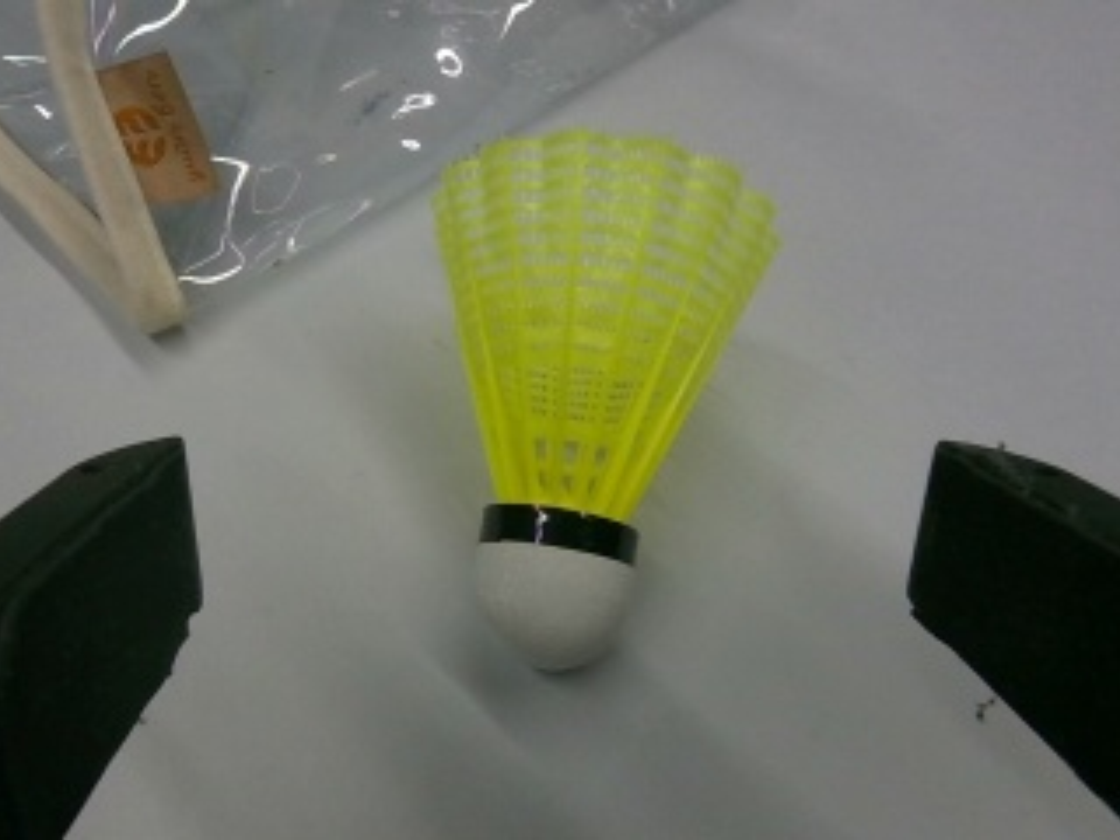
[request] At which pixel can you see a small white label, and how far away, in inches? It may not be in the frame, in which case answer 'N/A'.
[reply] N/A
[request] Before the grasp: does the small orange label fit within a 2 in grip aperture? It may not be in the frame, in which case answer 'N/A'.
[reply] Yes
